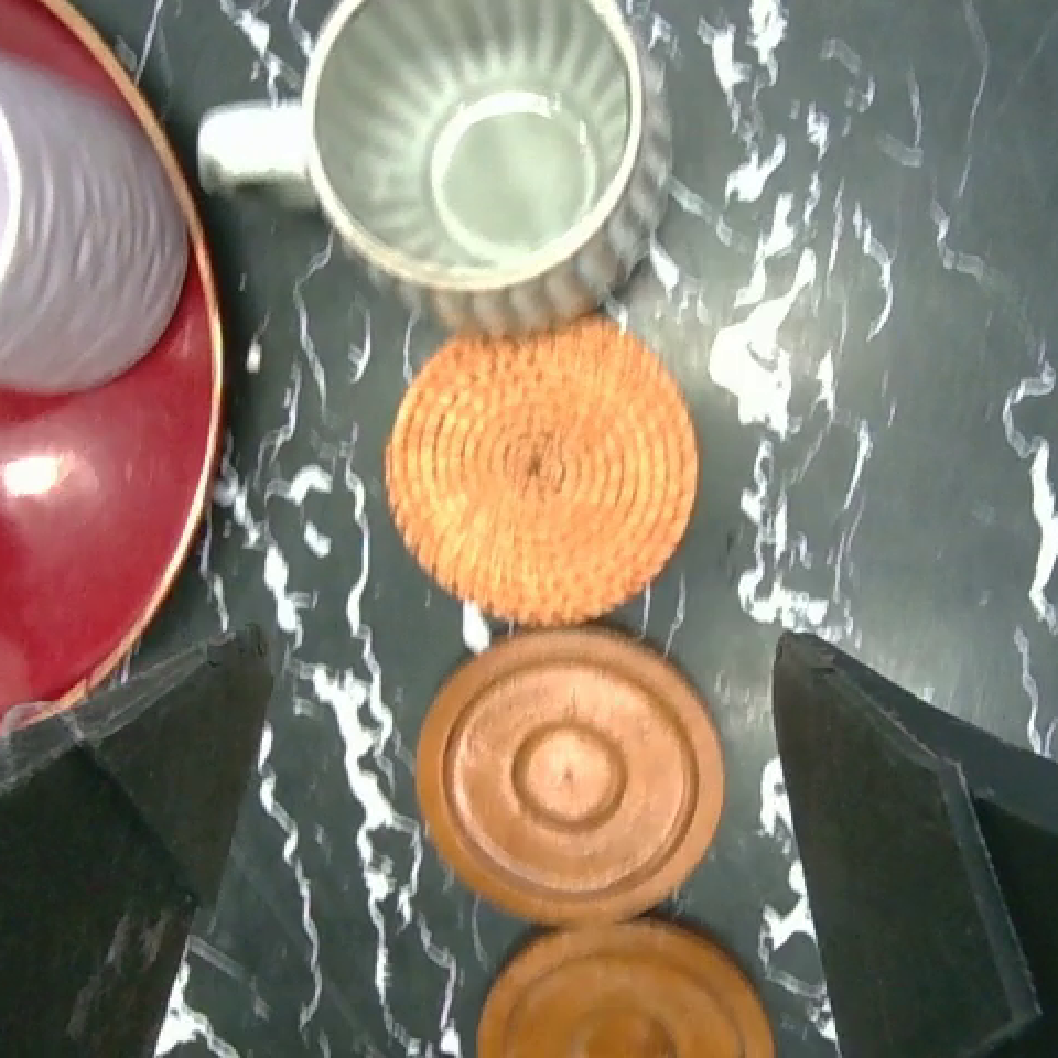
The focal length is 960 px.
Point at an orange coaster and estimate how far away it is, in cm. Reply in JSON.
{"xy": [545, 446], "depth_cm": 32.8}
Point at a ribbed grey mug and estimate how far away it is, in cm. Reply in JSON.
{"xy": [474, 137], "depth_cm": 31.0}
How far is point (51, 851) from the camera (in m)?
0.086
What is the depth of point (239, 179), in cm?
25.6
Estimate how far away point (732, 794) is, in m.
0.344
